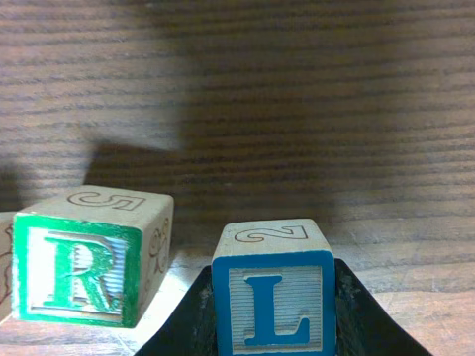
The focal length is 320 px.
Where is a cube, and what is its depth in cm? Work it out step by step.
Location: (273, 257)
Opposite edges: (214, 287), (334, 286)
Apparent size = sqrt((334 - 214)^2 + (287 - 286)^2) = 120 px
Physical size ≈ 2.8 cm
Distance from the camera = focal length * physical size / apparent size = 320 * 2.8 / 120 = 7.5 cm
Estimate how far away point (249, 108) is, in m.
0.10
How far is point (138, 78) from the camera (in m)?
0.10
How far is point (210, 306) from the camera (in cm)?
6.8
